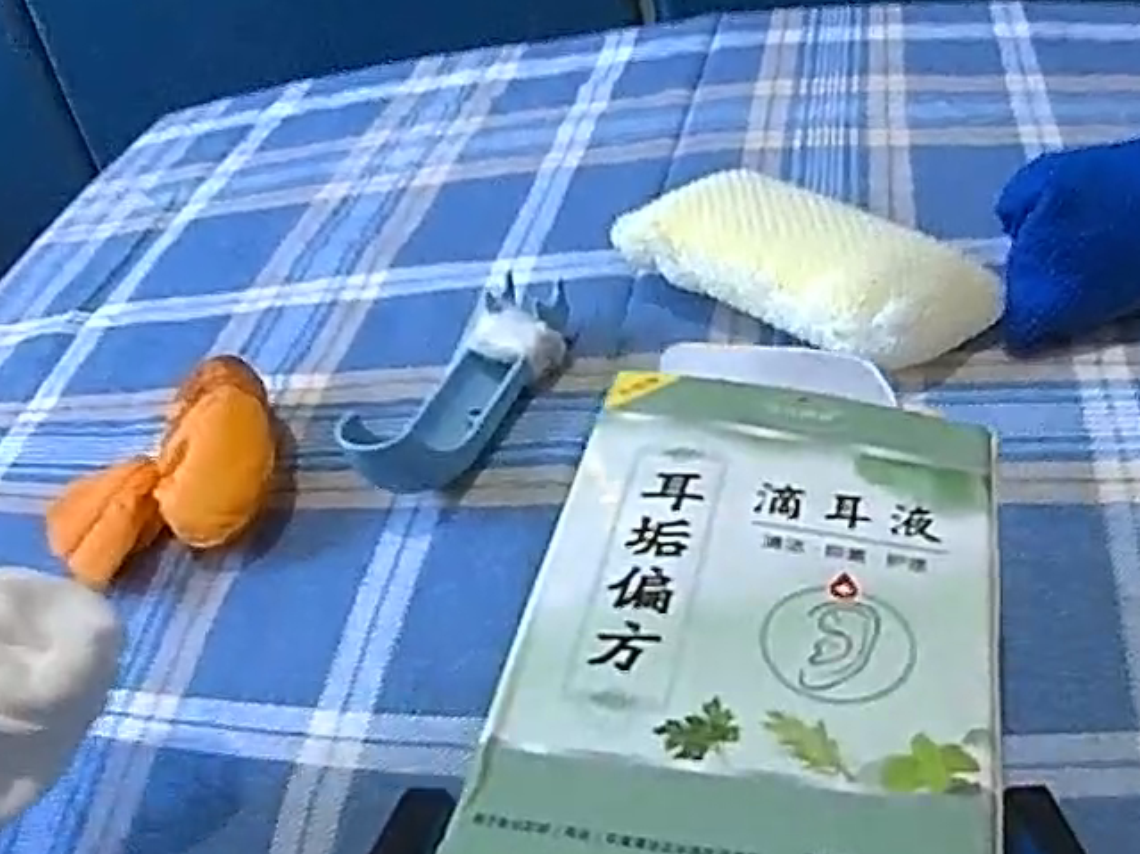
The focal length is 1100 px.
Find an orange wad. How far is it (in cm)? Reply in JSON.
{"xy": [184, 491], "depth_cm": 22.6}
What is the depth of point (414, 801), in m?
0.111
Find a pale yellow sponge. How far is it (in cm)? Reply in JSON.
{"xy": [809, 268], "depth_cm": 24.2}
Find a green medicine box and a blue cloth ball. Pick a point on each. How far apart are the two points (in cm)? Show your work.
Green medicine box: pixel (773, 651), depth ≈ 11.9 cm
Blue cloth ball: pixel (1130, 232), depth ≈ 22.7 cm
Difference across the image ≈ 11.8 cm
Depth difference = 22.7 - 11.9 = 10.8 cm
Total distance = √(difference across the image² + depth difference²) = √(11.8² + 10.8²) = 16.0 cm
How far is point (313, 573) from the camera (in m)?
0.230
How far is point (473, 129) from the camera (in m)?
0.374
